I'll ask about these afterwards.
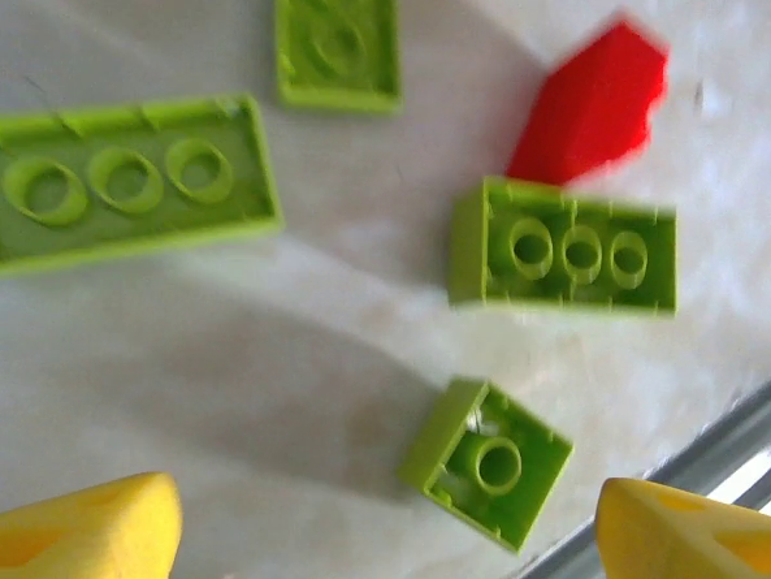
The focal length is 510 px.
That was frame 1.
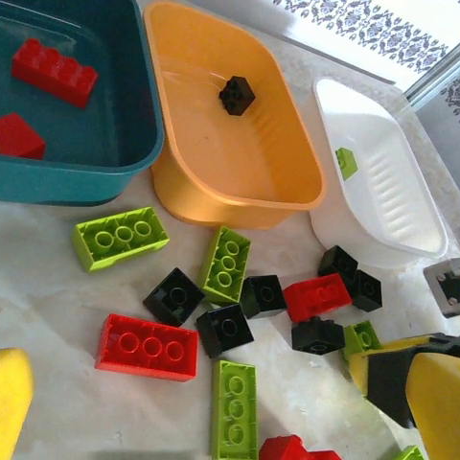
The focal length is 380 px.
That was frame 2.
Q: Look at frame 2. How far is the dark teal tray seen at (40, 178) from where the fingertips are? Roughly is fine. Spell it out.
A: One hundred ninety-one millimetres.
